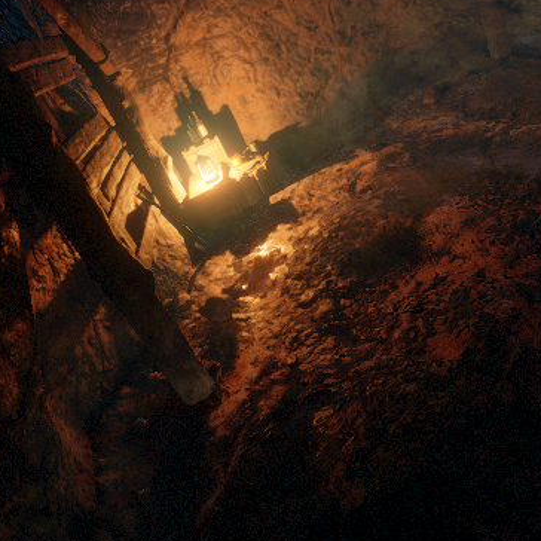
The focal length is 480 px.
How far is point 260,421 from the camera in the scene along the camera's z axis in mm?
3767

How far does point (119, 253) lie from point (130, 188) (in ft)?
6.87

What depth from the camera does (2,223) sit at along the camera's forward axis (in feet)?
10.6

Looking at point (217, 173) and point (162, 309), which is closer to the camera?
point (162, 309)

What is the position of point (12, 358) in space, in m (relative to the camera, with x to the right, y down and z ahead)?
(-1.79, 0.61, 3.25)

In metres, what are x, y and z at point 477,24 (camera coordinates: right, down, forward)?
(3.69, -4.39, 8.36)

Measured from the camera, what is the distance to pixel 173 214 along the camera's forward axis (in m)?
6.74

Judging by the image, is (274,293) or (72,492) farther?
(274,293)

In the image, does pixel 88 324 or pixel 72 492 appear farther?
pixel 88 324

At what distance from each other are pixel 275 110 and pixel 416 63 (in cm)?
282

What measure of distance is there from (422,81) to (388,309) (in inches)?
232

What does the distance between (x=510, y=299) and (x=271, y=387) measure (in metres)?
1.96

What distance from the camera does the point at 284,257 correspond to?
547 centimetres

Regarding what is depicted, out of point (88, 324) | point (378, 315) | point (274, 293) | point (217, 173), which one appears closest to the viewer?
point (378, 315)

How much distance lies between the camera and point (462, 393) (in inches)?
131

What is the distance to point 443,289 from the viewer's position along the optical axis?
4277 mm

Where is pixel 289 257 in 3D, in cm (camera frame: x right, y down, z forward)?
(20, -16, 542)

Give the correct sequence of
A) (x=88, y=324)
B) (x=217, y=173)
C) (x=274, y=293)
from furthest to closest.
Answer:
(x=217, y=173) > (x=274, y=293) > (x=88, y=324)

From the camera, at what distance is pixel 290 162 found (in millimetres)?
7869

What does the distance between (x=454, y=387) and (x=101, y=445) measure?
9.85 feet

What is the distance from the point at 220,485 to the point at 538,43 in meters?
7.95

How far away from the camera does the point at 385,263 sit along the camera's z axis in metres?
4.87

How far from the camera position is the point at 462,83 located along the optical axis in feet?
25.1
